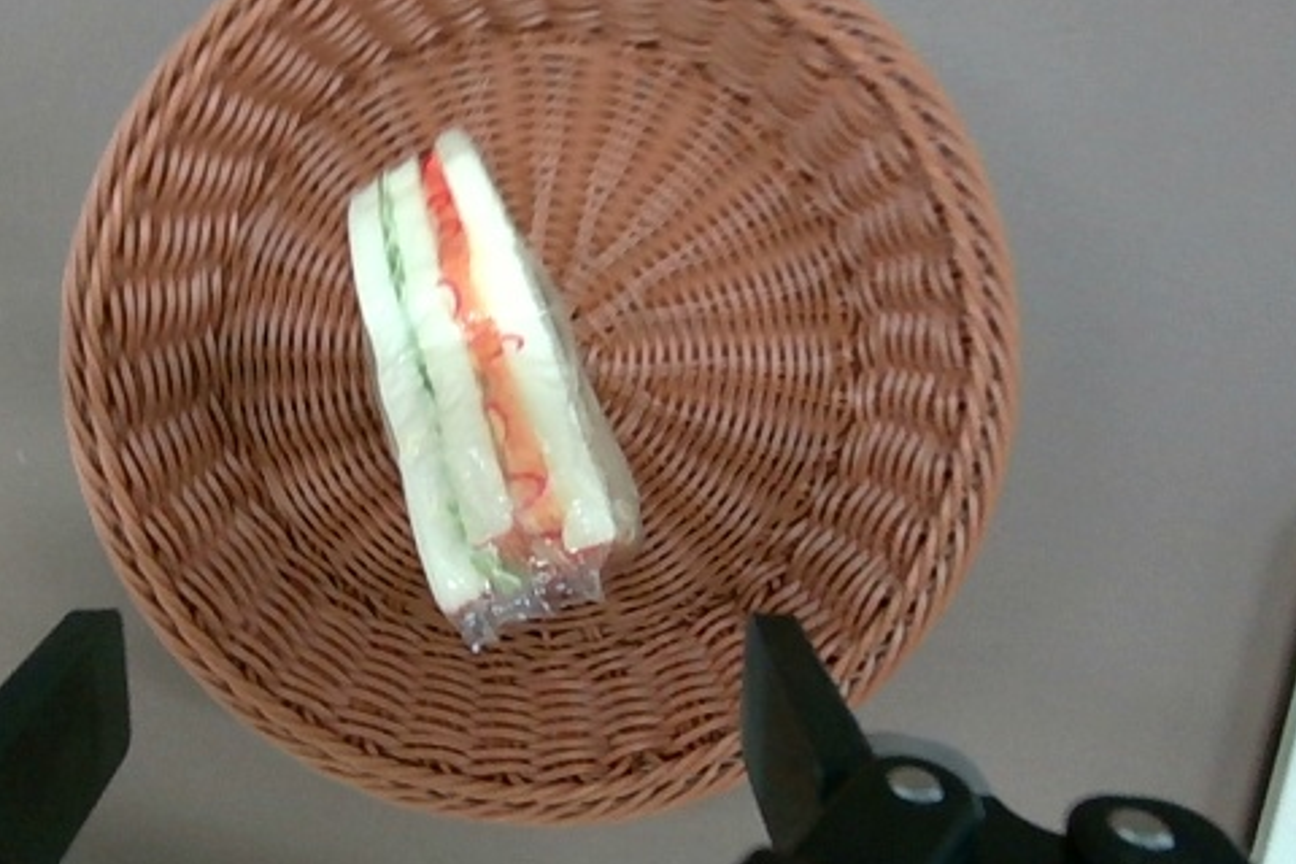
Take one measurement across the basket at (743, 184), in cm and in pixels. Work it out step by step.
Actual size ≈ 29.2 cm
Edge pixels: (141, 610), (934, 86)
Size in pixels = √((934 - 141)² + (610 - 86)²) = 950 px
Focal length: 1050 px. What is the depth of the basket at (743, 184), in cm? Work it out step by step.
Depth = focal length · actual size / size in pixels = 1050 · 29.2 / 950 = 32.3 cm
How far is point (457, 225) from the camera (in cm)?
28.9
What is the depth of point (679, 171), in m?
0.350
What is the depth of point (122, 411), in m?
0.333
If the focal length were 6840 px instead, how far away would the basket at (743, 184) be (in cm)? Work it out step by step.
Depth = focal length · actual size / size in pixels = 6840 · 29.2 / 950 = 210.2 cm
